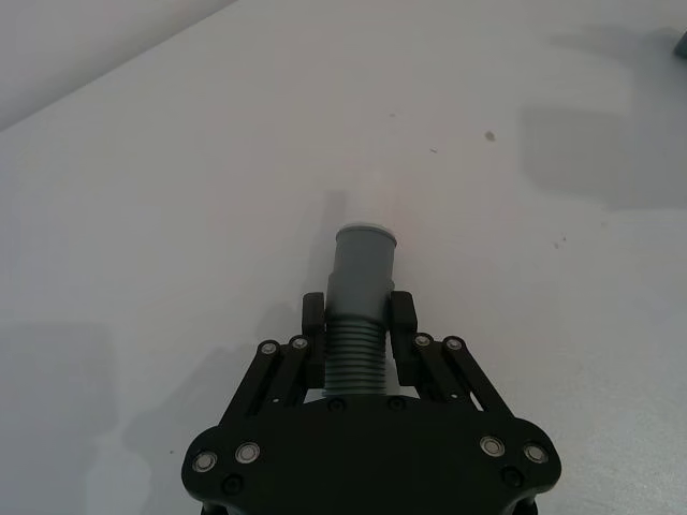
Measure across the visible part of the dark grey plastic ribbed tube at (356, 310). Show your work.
True span ≈ 2.3 cm
Edges: (326, 308), (385, 313)
Span in pixels = √((385 − 326)² + (313 − 308)²) = 59 px
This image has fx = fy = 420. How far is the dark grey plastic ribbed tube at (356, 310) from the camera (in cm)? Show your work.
Depth = focal length × true span / span in pixels = 420 × 2.3 / 59 = 16.4 cm
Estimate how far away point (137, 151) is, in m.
0.247
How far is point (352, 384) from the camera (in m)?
0.152
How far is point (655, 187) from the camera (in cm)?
21.7
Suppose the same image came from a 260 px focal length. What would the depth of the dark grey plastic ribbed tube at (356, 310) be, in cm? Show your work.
Depth = focal length × true span / span in pixels = 260 × 2.3 / 59 = 10.1 cm
